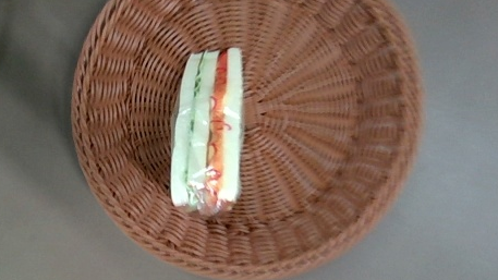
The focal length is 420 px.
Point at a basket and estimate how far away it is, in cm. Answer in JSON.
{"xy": [331, 75], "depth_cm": 38.9}
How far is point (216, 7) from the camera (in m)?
0.385
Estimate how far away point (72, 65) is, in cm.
41.4
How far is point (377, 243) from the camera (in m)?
0.420
